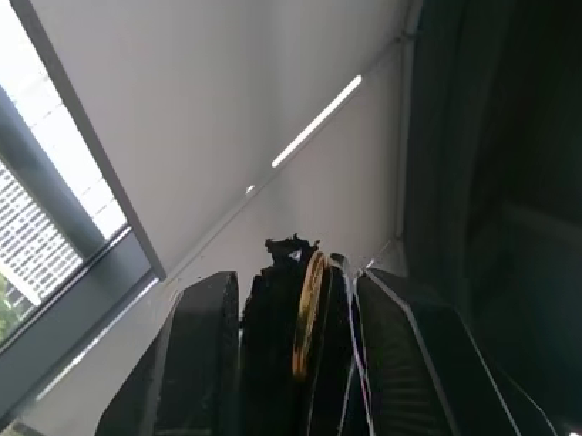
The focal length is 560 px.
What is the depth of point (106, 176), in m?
1.33
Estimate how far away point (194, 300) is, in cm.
8.6
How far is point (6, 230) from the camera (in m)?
1.62
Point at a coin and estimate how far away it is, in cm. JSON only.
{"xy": [306, 315], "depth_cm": 9.9}
